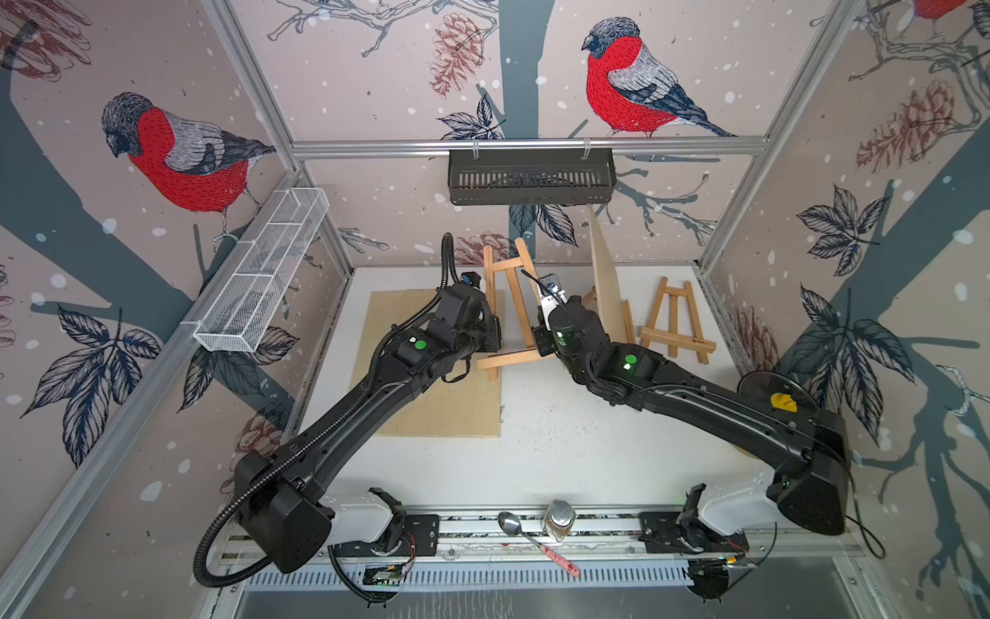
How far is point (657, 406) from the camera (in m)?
0.493
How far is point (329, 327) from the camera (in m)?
1.146
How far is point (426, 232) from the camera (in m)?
1.171
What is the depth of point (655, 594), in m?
0.690
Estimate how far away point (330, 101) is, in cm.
89.2
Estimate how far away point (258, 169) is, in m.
0.856
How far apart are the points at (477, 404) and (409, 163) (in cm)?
65.4
